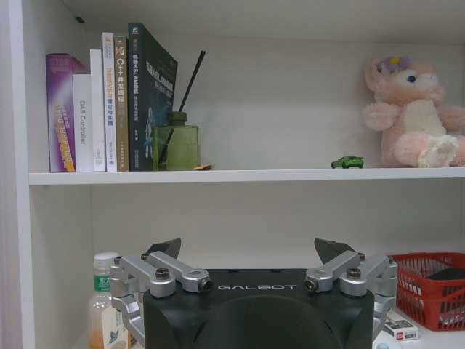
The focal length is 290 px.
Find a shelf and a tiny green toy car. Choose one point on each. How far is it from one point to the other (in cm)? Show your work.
Shelf: at (247, 175), depth: about 46.5 cm
Tiny green toy car: at (347, 162), depth: about 55.8 cm
Difference in the image plane: about 20.3 cm
Depth difference = 55.8 - 46.5 = 9.3 cm
Straight-line distance = sqrt(difference in the image plane^2 + depth difference^2) = sqrt(20.3^2 + 9.3^2) = 22.3 cm
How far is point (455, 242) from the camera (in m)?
0.772
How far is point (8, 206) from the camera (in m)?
0.664
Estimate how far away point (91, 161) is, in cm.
49.4
